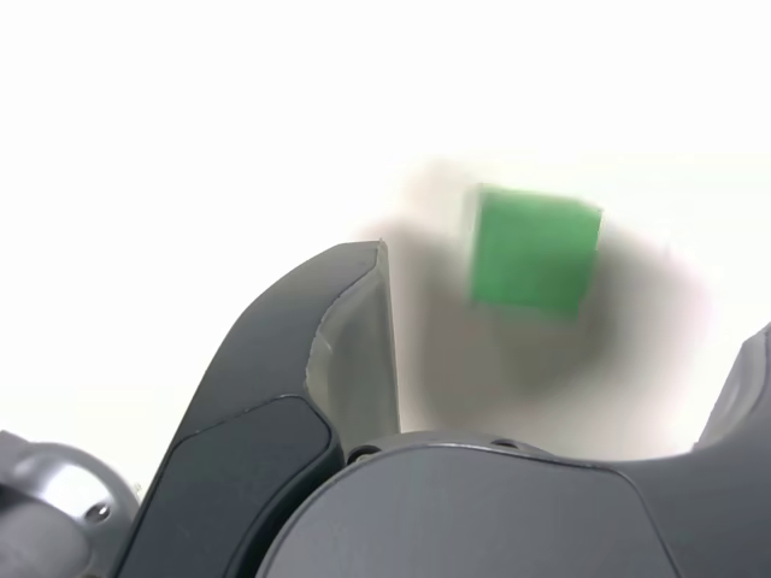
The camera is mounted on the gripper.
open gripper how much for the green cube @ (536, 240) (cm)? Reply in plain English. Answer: To grasp the green cube @ (536, 240), the gripper must open about 4.1 cm.
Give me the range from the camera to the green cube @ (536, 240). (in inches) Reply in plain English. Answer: In this image, the depth of the green cube @ (536, 240) is roughly 6.5 in.
